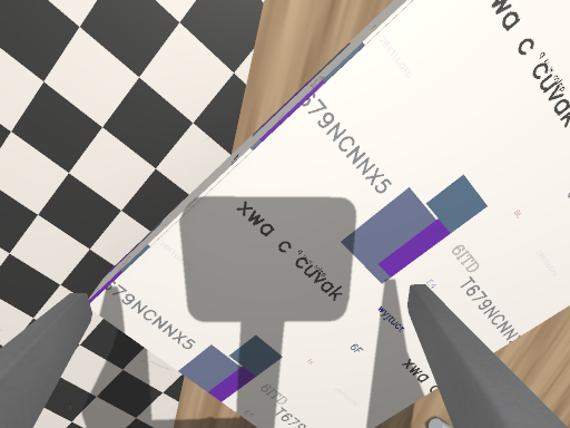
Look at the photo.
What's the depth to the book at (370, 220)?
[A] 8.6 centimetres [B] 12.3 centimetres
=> B
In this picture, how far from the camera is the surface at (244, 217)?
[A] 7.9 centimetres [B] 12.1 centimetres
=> B
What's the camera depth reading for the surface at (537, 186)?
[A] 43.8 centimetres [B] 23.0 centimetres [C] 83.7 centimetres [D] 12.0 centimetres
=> D
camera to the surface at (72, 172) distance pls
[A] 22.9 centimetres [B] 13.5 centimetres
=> B
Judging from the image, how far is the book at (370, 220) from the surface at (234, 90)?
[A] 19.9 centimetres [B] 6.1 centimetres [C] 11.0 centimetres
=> B
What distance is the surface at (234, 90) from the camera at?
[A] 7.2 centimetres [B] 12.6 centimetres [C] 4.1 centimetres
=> B
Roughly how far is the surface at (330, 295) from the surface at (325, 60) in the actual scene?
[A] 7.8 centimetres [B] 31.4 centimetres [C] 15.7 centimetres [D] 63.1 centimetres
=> A
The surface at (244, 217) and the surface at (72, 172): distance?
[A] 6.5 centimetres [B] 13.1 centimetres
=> A
